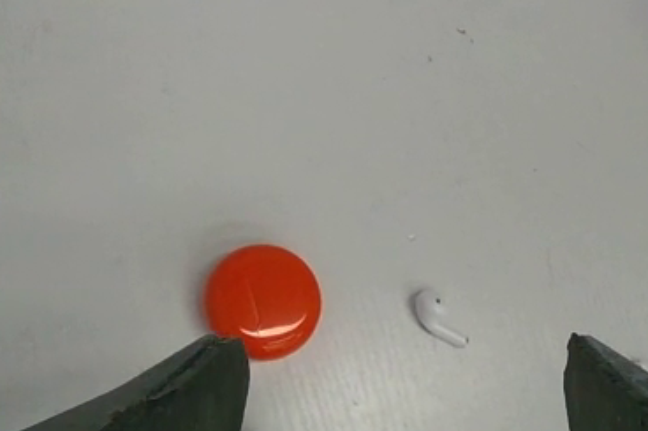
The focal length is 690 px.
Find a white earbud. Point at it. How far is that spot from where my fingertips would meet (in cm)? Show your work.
Where the fingertips would meet: at (400, 351), depth ≈ 14.9 cm
White earbud: at (428, 305), depth ≈ 32.2 cm
Ahead = object depth - fingertip depth = 32.2 - 14.9 = 17.3 cm
Right of the fingertips ≈ 1.3 cm
Down from the fingertips ≈ 0.0 cm
Total distance = √(ahead² + right² + down²) = √(17.3² + 1.3² + 0.0²) = 17.3 cm
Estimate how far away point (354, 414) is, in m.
0.308
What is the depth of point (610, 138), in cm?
39.4
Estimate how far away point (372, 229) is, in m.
0.329
